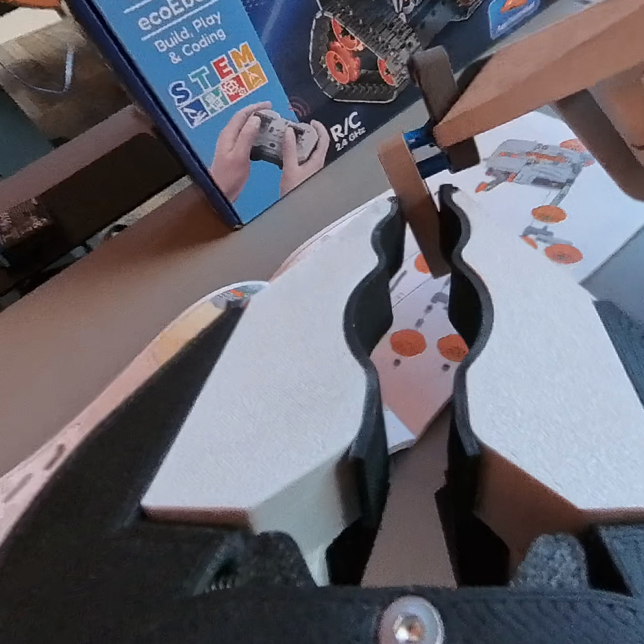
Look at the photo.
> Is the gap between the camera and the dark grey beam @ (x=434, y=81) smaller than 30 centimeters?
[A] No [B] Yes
[B] Yes
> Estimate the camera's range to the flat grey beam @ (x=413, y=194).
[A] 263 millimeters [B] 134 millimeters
[B] 134 millimeters
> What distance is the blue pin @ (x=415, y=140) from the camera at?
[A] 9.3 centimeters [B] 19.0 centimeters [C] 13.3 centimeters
[C] 13.3 centimeters
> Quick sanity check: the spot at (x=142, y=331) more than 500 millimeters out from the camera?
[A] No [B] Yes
[A] No
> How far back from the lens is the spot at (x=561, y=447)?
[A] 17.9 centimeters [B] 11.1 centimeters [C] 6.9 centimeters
[C] 6.9 centimeters
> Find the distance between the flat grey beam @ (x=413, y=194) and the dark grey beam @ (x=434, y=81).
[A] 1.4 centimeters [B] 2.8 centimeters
[B] 2.8 centimeters
